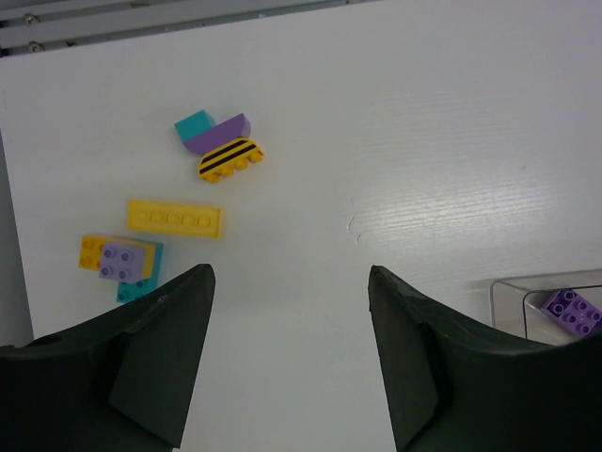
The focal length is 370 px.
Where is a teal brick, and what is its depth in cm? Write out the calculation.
Pixel: (199, 122)
Edge pixels: (177, 133), (211, 116)
Span in pixels = √((211 − 177)² + (133 − 116)²) = 38 px
Physical span ≈ 3.5 cm
Depth = focal length × physical span / span in pixels = 370 × 3.5 / 38 = 34.1 cm
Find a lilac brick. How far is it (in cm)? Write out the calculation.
Pixel: (122, 263)
Edge pixels: (102, 258), (143, 266)
Span in pixels = √((143 − 102)² + (266 − 258)²) = 42 px
Physical span ≈ 3.5 cm
Depth = focal length × physical span / span in pixels = 370 × 3.5 / 42 = 30.8 cm
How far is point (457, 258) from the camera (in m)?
0.368
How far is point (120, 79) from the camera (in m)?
0.373
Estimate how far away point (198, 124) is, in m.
0.341
